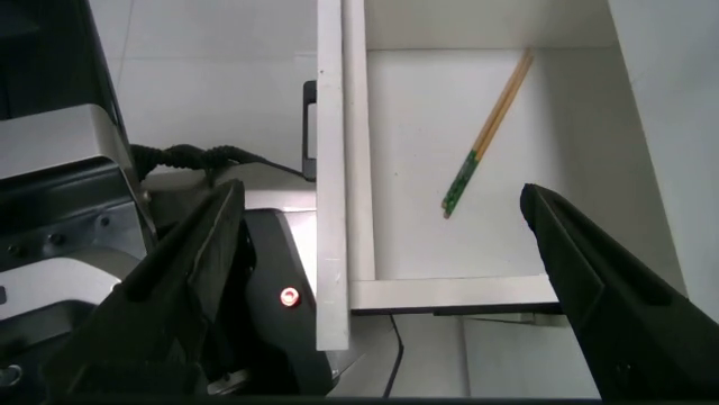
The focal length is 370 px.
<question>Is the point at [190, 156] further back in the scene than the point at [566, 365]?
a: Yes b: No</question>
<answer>a: Yes</answer>
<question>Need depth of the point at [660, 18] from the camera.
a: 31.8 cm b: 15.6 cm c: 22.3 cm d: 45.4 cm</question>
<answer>c: 22.3 cm</answer>
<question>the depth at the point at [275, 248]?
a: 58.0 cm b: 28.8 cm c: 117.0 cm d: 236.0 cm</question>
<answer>a: 58.0 cm</answer>
